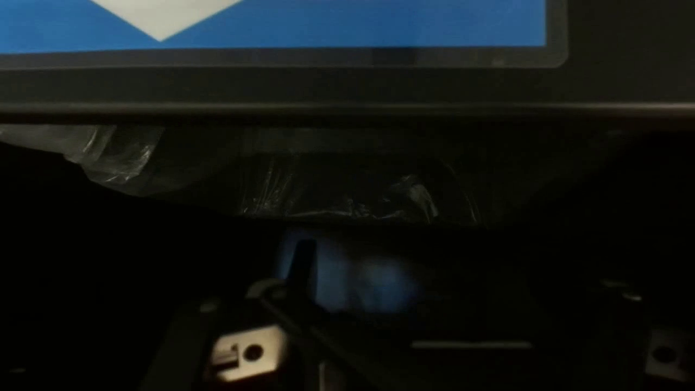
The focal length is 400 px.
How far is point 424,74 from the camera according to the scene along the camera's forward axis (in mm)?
137

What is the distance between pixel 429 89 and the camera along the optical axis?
13.6cm

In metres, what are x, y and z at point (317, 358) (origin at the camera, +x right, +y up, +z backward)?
(-0.007, -0.037, -0.091)

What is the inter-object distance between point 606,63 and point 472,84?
0.043m

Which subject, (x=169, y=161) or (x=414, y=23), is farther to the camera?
(x=169, y=161)

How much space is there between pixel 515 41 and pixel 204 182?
0.359 m

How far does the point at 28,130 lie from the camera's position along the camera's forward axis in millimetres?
249

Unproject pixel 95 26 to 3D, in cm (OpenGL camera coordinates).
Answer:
(-10.4, 7.0, -16.3)

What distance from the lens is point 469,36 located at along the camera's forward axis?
0.137 m

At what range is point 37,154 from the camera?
0.990 ft

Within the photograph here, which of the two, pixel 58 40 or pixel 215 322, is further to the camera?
pixel 58 40

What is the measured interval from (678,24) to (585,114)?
0.040 meters

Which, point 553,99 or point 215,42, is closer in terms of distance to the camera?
point 553,99

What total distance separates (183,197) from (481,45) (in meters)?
0.362

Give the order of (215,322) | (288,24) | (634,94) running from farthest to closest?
(288,24)
(634,94)
(215,322)

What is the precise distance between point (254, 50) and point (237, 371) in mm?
111

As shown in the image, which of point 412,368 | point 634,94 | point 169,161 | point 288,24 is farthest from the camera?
point 169,161

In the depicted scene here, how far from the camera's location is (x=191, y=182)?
16.14 inches

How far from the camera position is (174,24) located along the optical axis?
157 millimetres

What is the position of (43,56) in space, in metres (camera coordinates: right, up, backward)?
(-0.126, 0.058, -0.165)

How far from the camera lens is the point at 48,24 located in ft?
0.549

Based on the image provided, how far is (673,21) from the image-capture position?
0.128 m
